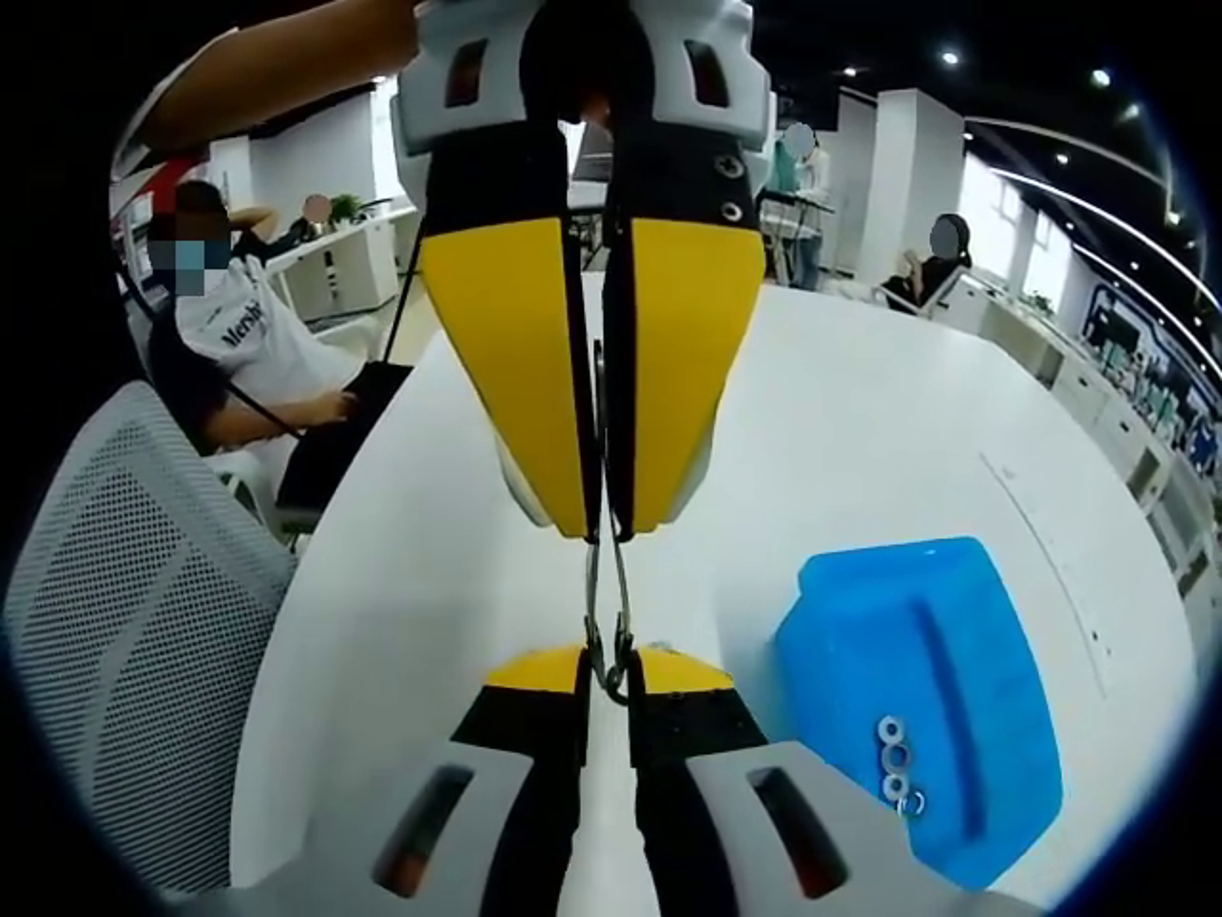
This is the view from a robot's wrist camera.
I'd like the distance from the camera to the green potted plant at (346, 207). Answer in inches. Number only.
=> 92.3
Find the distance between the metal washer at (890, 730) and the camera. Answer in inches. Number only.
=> 4.9
